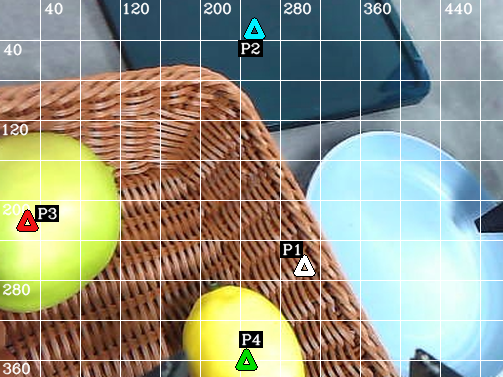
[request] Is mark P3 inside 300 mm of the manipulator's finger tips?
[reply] yes
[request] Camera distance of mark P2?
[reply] 452 mm
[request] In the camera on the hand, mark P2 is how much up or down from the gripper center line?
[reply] up by 76 mm
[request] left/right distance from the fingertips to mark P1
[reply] right by 2 mm
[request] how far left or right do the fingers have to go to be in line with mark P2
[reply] left by 36 mm
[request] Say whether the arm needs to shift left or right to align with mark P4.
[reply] left
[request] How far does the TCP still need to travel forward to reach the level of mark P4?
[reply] 127 mm
